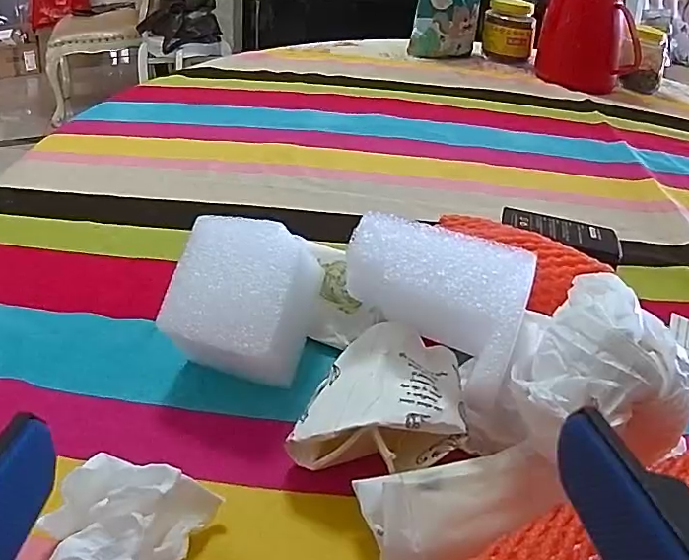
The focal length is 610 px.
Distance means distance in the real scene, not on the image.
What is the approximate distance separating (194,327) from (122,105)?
0.48m

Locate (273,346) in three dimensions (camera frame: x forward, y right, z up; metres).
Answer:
(0.272, -0.032, -0.030)

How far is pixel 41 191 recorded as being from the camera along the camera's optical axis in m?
0.47

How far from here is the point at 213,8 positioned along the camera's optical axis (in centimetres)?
234.3

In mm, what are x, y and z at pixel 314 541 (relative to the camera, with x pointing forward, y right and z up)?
(234, -11, -108)

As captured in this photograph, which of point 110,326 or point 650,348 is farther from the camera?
point 110,326

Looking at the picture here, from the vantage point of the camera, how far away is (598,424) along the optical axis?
0.10 m

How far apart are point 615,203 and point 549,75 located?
1.418ft

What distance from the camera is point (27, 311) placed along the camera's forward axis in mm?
339

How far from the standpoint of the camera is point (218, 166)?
1.735 ft

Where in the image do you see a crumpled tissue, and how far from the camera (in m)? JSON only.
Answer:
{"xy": [124, 522], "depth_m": 0.194}

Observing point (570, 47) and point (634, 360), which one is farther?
point (570, 47)

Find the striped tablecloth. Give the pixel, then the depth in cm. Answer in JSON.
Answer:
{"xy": [410, 151], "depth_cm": 58.9}

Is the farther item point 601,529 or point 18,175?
point 18,175

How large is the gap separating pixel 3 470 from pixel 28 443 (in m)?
0.01

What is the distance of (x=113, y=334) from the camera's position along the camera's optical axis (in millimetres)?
330

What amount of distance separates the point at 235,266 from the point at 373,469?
0.375 ft

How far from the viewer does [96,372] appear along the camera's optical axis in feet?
1.00

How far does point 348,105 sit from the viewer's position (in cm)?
69.2
